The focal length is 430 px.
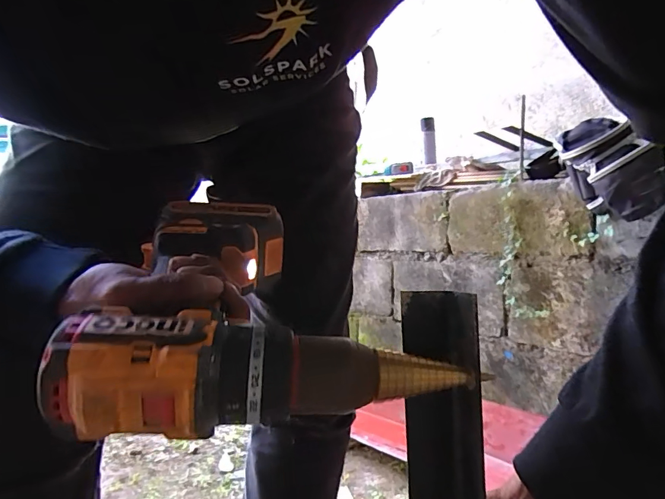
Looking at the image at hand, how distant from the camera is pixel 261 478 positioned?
1.610ft

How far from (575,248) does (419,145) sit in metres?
0.990

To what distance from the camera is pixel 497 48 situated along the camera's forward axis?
1.720m

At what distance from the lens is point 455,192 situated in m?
1.237

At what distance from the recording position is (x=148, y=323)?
0.722 ft

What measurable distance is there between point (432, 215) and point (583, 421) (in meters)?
1.076

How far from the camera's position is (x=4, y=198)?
1.202 ft

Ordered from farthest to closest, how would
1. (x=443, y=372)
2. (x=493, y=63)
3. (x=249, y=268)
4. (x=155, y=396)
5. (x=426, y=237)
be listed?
(x=493, y=63), (x=426, y=237), (x=249, y=268), (x=443, y=372), (x=155, y=396)

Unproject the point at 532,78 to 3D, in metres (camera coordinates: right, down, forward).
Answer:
(0.764, -0.655, 1.629)

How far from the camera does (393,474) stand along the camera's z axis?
1.095 metres

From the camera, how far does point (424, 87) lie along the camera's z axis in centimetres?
188.4

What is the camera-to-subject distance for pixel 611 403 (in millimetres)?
228

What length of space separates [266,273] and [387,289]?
1.039m

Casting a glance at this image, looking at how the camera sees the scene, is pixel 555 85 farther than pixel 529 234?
Yes

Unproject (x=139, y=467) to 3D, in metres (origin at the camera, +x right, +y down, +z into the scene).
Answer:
(-0.515, 0.583, 1.140)

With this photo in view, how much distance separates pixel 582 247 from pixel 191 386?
99.8 centimetres

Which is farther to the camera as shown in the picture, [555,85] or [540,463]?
[555,85]

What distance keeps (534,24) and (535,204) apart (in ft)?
3.282

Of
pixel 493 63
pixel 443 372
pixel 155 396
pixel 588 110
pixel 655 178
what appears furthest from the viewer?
pixel 493 63

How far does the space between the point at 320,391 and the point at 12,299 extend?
0.212m

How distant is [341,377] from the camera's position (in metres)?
0.225

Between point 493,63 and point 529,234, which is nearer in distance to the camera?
point 529,234

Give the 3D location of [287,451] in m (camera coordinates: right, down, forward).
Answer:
(-0.050, 0.223, 0.471)
